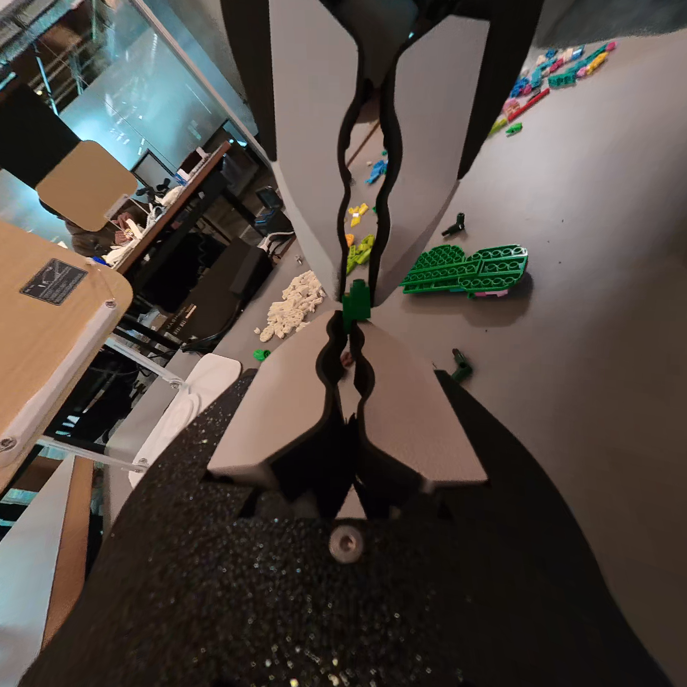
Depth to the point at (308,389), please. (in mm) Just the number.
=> 86
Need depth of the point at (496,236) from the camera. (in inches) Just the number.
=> 10.6
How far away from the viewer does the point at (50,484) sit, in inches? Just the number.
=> 20.9
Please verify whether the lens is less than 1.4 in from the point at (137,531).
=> no
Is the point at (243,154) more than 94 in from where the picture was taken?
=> yes
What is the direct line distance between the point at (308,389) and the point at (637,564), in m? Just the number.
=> 0.164
